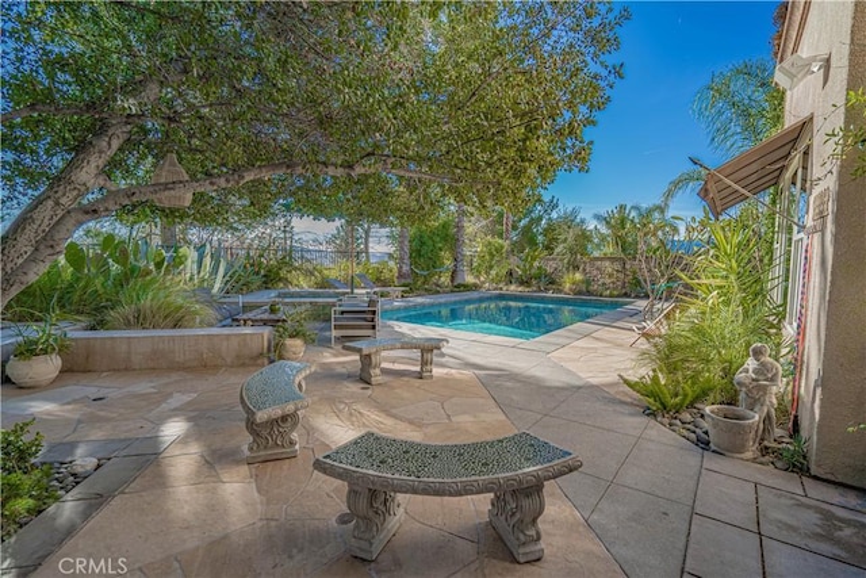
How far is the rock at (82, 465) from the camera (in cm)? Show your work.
Edge pixels: (69, 468), (99, 464)
True span ≈ 21.3 cm
Span in pixels = √((99 − 69)² + (468 − 464)²) = 30 px
Focal length ≈ 390 px
Distance = focal length × true span / span in pixels = 390 × 21.3 / 30 = 276.9 cm
